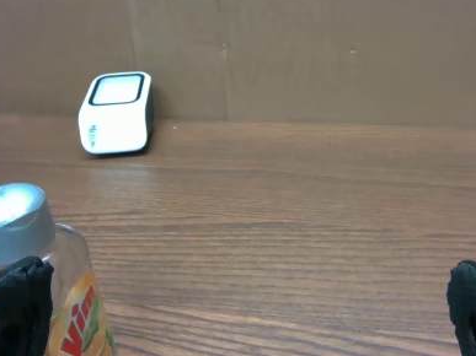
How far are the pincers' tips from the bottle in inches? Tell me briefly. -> 4.9 in in a straight line.
